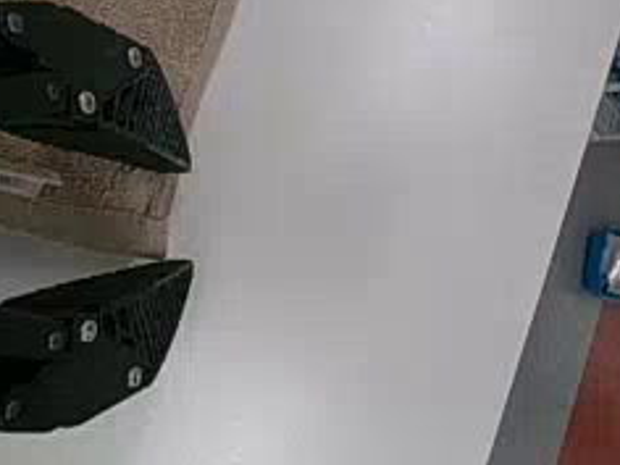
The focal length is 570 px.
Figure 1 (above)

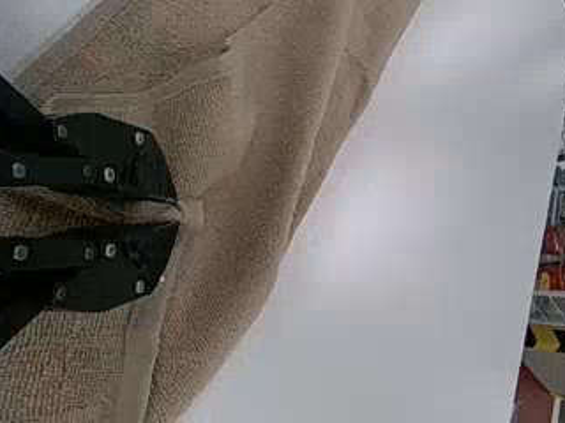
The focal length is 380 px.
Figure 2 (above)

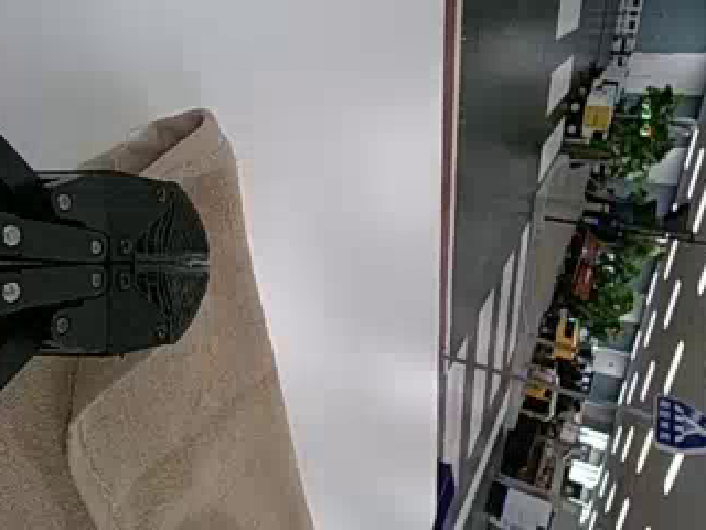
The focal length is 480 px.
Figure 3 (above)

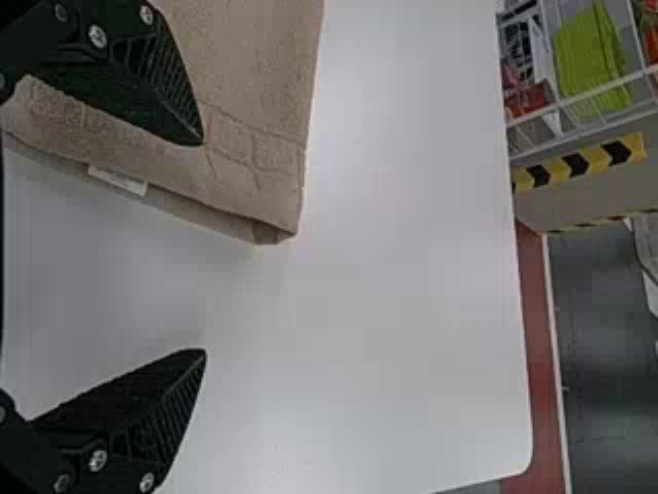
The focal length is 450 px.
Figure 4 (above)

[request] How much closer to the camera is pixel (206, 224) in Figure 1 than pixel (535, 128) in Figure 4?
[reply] 1731 millimeters
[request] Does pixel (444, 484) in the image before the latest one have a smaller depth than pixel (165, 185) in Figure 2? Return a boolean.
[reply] false
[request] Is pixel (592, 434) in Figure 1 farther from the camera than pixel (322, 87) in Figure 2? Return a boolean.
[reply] true
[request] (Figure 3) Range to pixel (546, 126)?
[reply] 6321 millimeters
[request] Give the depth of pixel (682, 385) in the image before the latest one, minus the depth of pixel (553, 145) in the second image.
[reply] 7236 millimeters
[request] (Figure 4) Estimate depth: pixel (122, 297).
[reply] 234 millimeters
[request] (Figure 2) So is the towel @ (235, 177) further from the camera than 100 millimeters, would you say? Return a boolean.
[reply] true
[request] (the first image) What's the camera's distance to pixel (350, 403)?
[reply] 273 millimeters
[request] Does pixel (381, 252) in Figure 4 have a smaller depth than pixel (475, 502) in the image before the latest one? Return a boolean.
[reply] true
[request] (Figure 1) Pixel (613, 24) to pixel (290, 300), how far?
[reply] 312 millimeters
